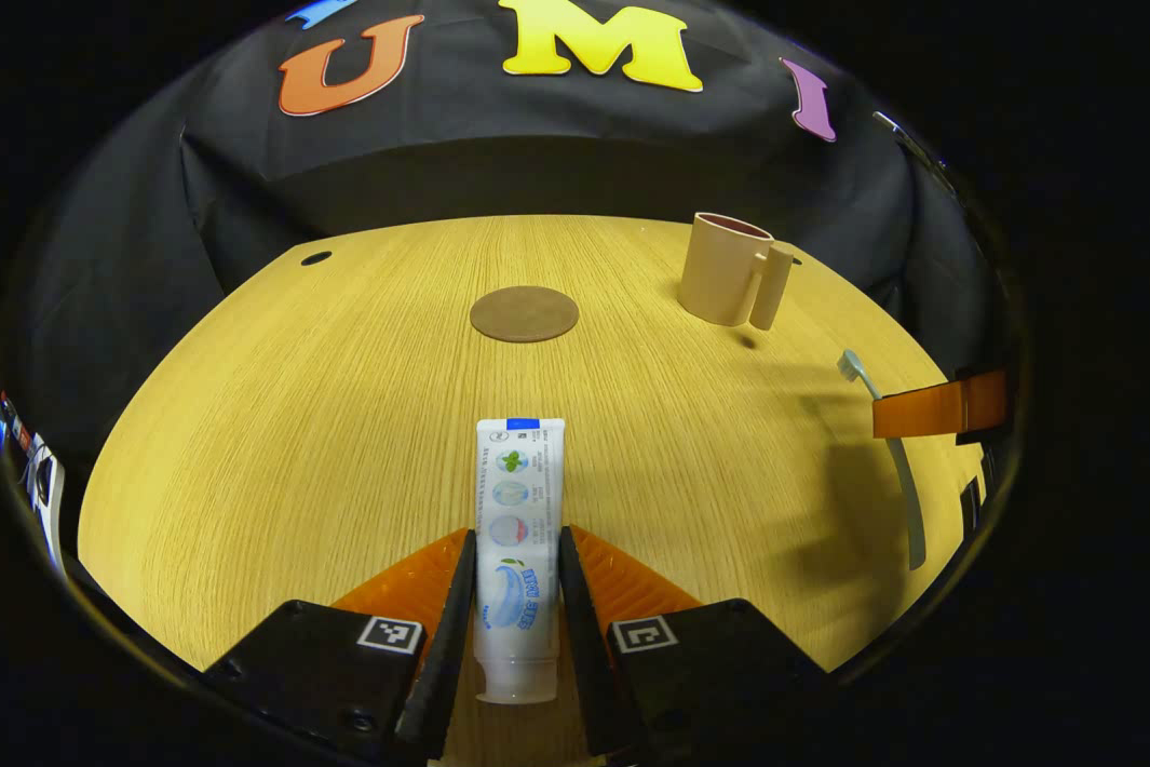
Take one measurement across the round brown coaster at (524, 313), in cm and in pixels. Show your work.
True size ≈ 8.4 cm
Opposite edges: (470, 314), (579, 314)
Size in pixels = 579 − 470 = 109 px
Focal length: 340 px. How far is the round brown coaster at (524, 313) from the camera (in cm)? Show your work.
Distance = focal length × true size / size in pixels = 340 × 8.4 / 109 = 26.2 cm
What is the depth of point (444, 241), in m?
0.391
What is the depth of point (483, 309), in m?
0.258
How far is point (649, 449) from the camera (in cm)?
16.6
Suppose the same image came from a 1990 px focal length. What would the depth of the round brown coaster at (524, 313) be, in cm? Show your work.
Distance = focal length × true size / size in pixels = 1990 × 8.4 / 109 = 153.4 cm
